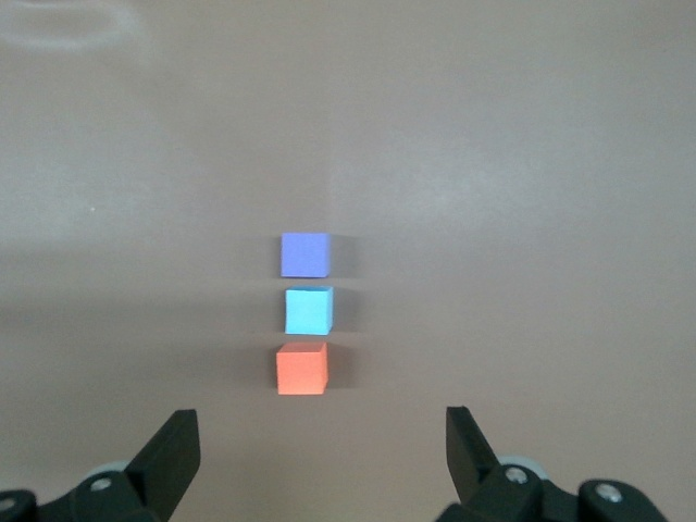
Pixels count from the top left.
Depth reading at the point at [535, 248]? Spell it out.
Six hundred fourteen millimetres
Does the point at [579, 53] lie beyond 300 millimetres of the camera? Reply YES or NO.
YES
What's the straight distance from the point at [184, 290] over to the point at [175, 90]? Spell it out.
Three hundred seven millimetres
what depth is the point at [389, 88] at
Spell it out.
Six hundred fourteen millimetres
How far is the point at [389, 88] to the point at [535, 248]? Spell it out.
Three hundred seventeen millimetres
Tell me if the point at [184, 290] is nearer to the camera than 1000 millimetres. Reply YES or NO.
YES
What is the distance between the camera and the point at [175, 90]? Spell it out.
Six hundred thirty-six millimetres
